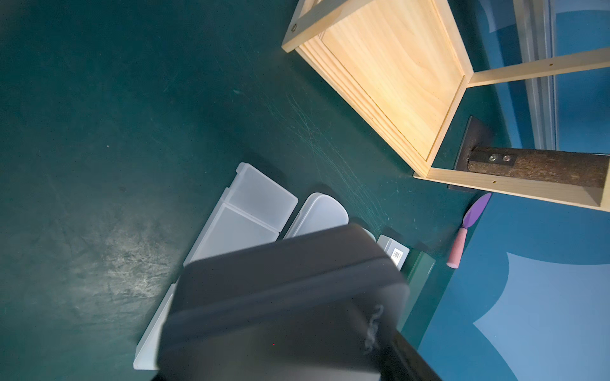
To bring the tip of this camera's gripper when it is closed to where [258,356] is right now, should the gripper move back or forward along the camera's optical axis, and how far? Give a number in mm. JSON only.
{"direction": "back", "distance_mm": 42}

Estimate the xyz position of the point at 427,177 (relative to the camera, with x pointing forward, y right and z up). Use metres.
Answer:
(0.351, 0.207, 0.039)

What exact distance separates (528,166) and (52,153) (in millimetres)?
646

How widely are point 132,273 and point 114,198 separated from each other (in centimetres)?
6.8

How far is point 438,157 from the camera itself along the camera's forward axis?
0.41 m

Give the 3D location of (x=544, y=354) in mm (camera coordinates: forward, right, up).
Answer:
(487, 559, -325)

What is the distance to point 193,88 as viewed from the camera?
18.4cm

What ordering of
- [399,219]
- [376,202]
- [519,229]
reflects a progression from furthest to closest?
1. [519,229]
2. [399,219]
3. [376,202]

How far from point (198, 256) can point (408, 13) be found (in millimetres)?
340

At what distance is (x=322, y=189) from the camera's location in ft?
0.94

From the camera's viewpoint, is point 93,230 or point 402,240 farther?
point 402,240

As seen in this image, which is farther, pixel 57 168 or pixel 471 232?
pixel 471 232

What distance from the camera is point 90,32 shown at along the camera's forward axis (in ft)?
0.48

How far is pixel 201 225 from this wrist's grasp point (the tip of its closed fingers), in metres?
0.16

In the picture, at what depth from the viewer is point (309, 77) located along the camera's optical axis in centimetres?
23.5

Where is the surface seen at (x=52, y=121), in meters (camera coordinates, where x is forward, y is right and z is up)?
(0.147, -0.172, 0.053)

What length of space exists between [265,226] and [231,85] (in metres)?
0.13

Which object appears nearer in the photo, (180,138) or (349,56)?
(180,138)

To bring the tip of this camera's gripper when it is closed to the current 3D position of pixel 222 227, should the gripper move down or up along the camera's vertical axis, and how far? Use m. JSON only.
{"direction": "up", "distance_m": 0.028}

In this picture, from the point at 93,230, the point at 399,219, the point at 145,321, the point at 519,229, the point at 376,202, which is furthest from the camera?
the point at 519,229

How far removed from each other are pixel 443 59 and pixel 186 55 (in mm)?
332

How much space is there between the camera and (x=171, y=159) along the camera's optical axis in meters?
0.19

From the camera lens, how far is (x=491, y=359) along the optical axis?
53.9 cm

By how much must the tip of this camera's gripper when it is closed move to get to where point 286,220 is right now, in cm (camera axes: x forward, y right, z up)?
(15.3, -1.8, 3.1)

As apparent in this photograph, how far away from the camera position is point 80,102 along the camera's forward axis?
0.15 m

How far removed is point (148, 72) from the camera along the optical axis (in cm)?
16.6

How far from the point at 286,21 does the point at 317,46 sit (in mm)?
39
